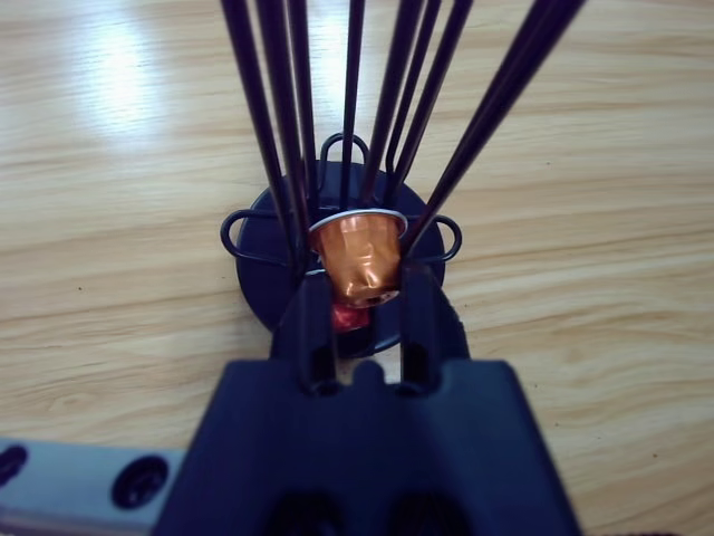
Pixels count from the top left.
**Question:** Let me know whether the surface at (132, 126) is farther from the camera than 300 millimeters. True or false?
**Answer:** false

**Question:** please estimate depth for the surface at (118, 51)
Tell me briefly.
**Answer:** 200 millimeters from the camera.

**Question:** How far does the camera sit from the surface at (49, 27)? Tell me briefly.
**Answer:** Roughly 201 millimeters.

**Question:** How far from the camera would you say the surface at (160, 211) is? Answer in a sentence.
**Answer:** The depth is 177 millimeters.

